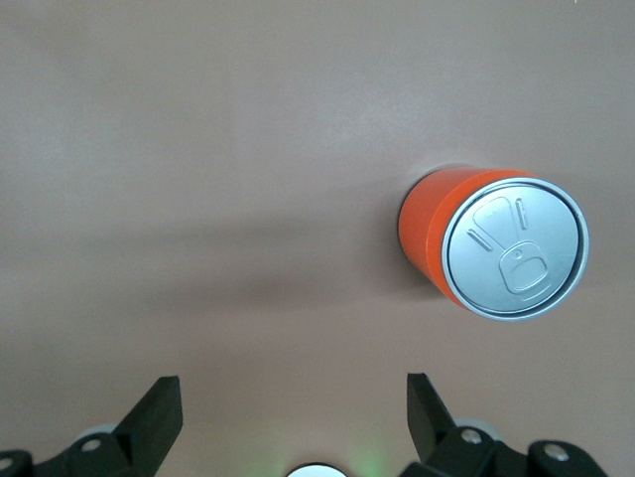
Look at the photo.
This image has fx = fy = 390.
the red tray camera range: Can't see any red tray.
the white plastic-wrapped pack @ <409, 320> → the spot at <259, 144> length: Not in this picture.
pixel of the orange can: <491, 243>
